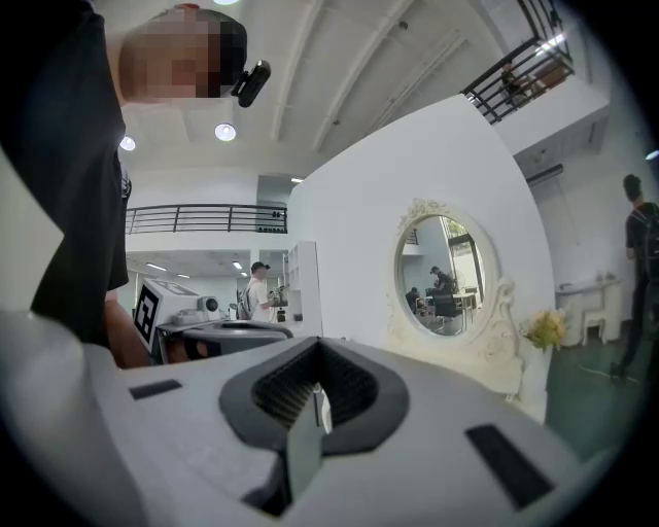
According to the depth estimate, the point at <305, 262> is 2.054 meters from the camera.
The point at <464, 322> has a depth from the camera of 0.502 meters.
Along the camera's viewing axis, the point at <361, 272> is 1.173 meters out.
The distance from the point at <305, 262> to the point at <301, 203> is 1.391 meters.
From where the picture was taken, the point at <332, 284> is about 1.655 meters away.
